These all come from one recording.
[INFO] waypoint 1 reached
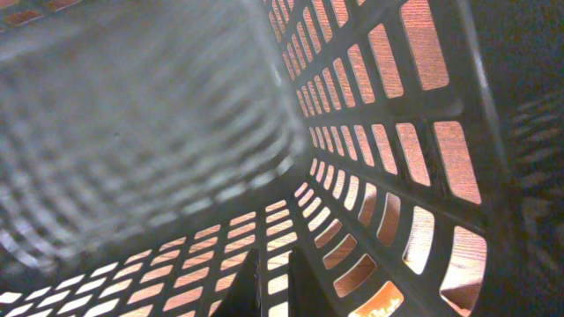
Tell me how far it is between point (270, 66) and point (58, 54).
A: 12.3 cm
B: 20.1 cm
B

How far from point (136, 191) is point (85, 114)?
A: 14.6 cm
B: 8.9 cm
B

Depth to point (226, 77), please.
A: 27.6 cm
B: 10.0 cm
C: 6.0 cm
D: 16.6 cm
A

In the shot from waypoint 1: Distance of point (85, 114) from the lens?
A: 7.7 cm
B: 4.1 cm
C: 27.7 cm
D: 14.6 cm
C

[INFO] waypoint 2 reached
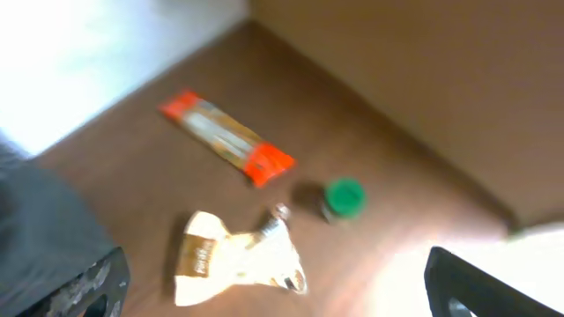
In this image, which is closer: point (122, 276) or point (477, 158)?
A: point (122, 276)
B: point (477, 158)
A

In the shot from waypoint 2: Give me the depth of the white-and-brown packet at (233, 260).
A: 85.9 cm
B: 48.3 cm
B

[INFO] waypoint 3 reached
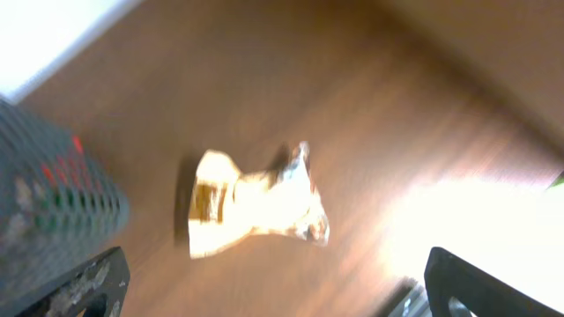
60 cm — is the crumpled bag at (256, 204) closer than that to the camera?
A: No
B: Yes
B

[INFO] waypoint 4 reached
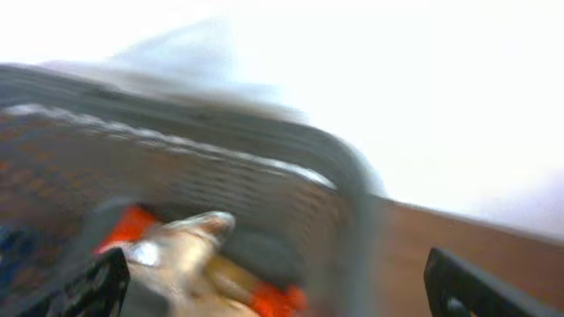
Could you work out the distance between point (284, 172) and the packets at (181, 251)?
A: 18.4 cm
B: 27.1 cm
A

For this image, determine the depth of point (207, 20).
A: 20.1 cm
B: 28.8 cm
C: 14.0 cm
B

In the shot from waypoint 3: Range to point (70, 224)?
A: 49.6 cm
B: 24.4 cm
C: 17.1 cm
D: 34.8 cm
D

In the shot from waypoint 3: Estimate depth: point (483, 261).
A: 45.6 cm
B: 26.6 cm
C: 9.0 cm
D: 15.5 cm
A

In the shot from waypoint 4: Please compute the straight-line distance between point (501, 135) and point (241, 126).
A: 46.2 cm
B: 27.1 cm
B

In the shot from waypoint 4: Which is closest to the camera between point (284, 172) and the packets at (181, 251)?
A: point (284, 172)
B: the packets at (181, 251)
A

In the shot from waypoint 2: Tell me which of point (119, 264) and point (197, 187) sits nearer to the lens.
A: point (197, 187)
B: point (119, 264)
B

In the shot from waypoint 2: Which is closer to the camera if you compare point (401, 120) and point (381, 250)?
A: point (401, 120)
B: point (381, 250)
B

